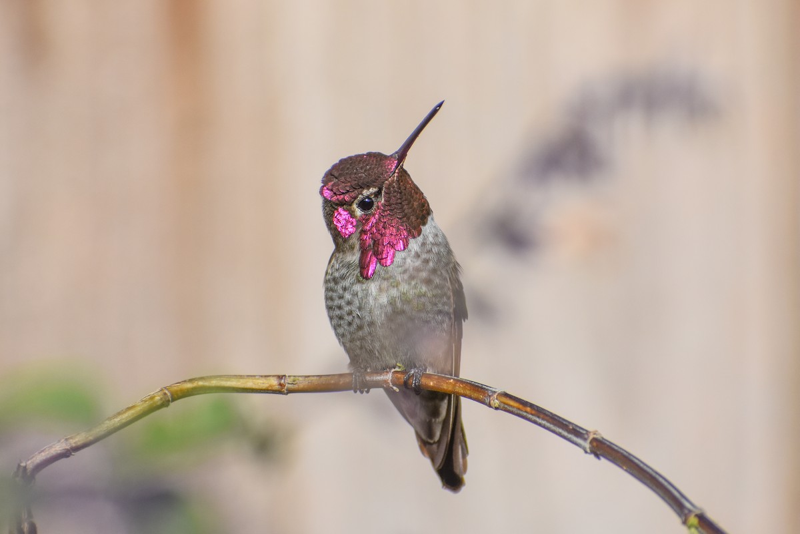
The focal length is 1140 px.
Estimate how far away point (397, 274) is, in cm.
26.0
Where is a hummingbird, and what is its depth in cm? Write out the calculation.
Position in the image: (396, 293)
Edges: (361, 155), (447, 488)
Size in the image = √((447 − 361)² + (488 − 155)²) = 344 px
Physical size ≈ 8.0 cm
Depth = focal length × physical size ÷ size in the image = 1140 × 8.0 ÷ 344 = 26.5 cm
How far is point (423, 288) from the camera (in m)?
0.264
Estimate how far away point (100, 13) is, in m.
0.349
